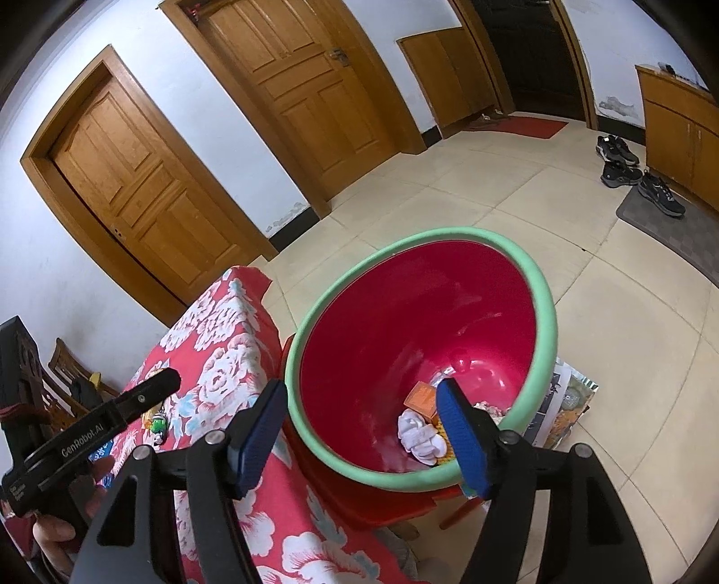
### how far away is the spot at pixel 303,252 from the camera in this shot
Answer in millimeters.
1608 mm

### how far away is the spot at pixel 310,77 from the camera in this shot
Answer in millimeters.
1364 mm

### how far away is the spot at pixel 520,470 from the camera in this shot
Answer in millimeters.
57 mm

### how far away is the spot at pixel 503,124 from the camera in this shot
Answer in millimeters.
1554 mm

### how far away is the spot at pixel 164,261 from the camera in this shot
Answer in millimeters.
1644 mm

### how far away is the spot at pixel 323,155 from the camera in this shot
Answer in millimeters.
1738 mm

